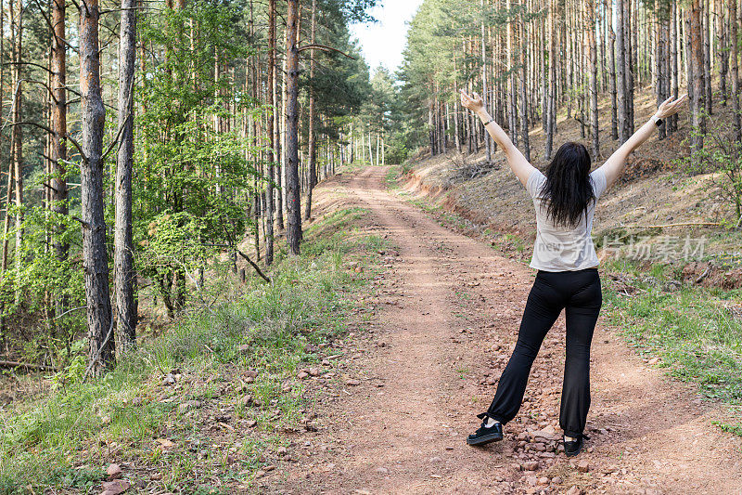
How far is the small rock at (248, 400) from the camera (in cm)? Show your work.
Endpoints: (239, 401), (259, 400)
Actual size ≈ 19.9 cm
Apparent size = √((259 − 239)² + (401 − 400)²) = 20 px
Focal length ≈ 480 px
Depth = focal length × actual size / apparent size = 480 × 19.9 / 20 = 477.6 cm
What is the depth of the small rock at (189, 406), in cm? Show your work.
Endpoints: (178, 409), (201, 402)
Actual size ≈ 22.0 cm
Apparent size = √((201 − 178)² + (409 − 402)²) = 24 px
Depth = focal length × actual size / apparent size = 480 × 22.0 / 24 = 440.0 cm
